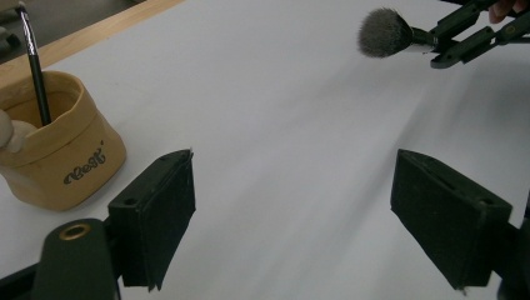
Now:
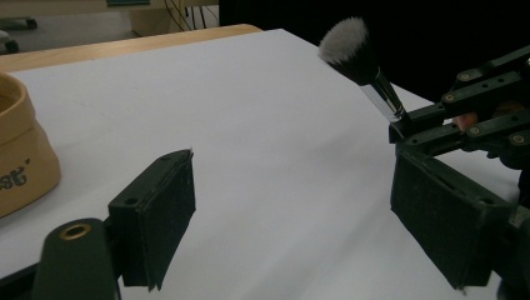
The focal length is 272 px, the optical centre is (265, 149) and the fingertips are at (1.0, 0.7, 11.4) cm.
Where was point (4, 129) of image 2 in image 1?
[80, 120]
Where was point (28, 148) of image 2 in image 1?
[98, 132]
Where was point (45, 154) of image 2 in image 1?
[111, 134]
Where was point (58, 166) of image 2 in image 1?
[122, 142]
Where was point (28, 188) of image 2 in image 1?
[108, 164]
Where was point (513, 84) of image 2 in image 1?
out of view
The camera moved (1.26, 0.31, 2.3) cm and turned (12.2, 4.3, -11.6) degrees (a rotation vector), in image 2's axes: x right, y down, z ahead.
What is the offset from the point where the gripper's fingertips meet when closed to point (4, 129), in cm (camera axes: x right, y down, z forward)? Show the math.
In image 1: (80, 120)
Lens distortion: small
Without the rotation = (80, 120) rotated by (-12.2, -4.3, 11.6) degrees = (56, 137)
Parallax in x = 56 − 4 = 52 px
Pixels from centre = 56 − 265 = -209 px
Depth = (focal length × move right − pixels from centre × move ahead) ÷ parallax = (272 × 1.26 − (-209) × 2.3) ÷ 52 = (342.72 − (-480.7)) ÷ 52 = 823.42 ÷ 52 = 15.8 cm
Right of the camera = (x − centre x) × depth ÷ focal length = (4 − 265) × 15.8 ÷ 272 = -15.2 cm
Down from the camera = (y − centre y) × depth ÷ focal length = (129 − 149) × 15.8 ÷ 272 = -1.2 cm
From the fingertips = (right, down, depth) − fingertips = (-15.2, -1.2, 15.8) − (1.0, 0.7, 11.4) = (-16.2, -1.9, 4.4) cm
Is that point where the fingertips would close? no
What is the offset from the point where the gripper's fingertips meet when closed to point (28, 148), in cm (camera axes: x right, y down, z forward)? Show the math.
In image 1: (98, 132)
Lens distortion: small
Without the rotation = (98, 132) rotated by (-12.2, -4.3, 11.6) degrees = (71, 153)
Parallax in x = 71 − 28 = 43 px
Pixels from centre = 71 − 265 = -194 px
Depth = (focal length × move right − pixels from centre × move ahead) ÷ parallax = (272 × 1.26 − (-194) × 2.3) ÷ 43 = (342.72 − (-446.2)) ÷ 43 = 788.92 ÷ 43 = 18.3 cm
Right of the camera ≈ -16.2 cm
Down from the camera ≈ -0.1 cm
From the fingertips = (right, down, depth) − fingertips = (-16.2, -0.1, 18.3) − (1.0, 0.7, 11.4) = (-17.2, -0.8, 6.9) cm
Is that point where the fingertips would close? no
